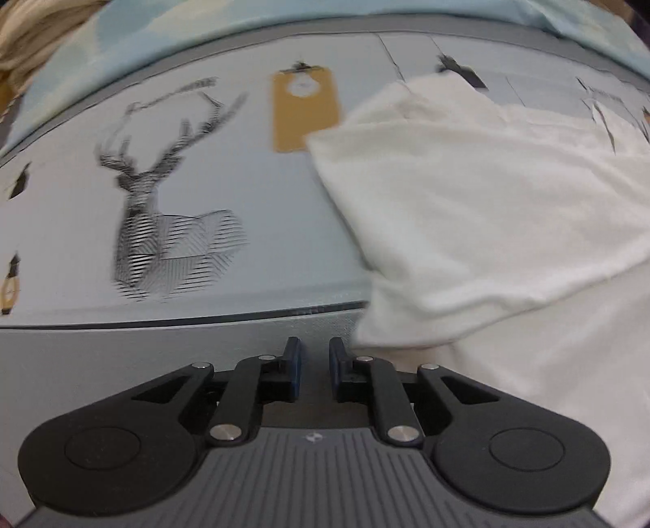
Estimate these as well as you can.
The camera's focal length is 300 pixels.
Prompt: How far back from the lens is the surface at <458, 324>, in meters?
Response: roughly 0.175 m

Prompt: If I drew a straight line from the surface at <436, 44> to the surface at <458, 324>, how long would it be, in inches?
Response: roughly 13.2 in

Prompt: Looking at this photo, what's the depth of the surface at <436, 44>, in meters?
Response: roughly 0.273 m

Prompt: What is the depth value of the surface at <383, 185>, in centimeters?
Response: roughly 21.3 cm

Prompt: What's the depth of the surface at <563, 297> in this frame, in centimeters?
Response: roughly 17.1 cm

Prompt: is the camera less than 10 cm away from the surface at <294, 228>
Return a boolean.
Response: false

